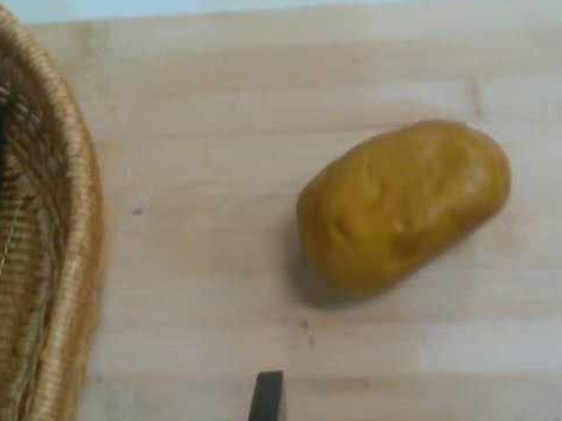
Grasp planning: width of the potato? Round it.
Approximately 5 cm

What would a ruler say the potato is, lengthwise? Round it.
Approximately 9 cm

